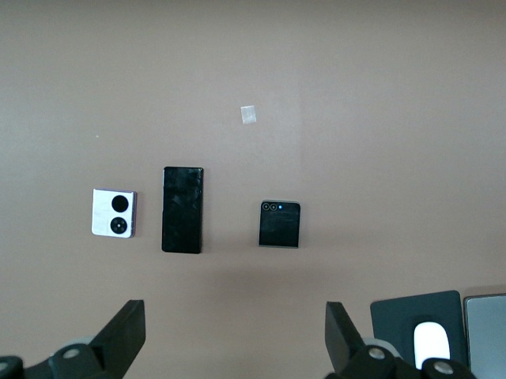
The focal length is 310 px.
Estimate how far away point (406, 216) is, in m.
0.543
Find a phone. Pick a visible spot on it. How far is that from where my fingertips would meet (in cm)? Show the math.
Where the fingertips would meet: at (236, 308), depth ~ 16.4 cm
Phone: at (183, 181), depth ~ 55.0 cm
Forward = object depth - fingertip depth = 55.0 - 16.4 = 38.6 cm
Right of the fingertips ~ -11.8 cm
Down from the fingertips ~ -8.2 cm
Straight-line distance = sqrt(forward**2 + right**2 + down**2) = sqrt(38.6**2 + (-11.8)**2 + (-8.2)**2) = 41.2 cm
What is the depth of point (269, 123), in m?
0.541
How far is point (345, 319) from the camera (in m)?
0.129
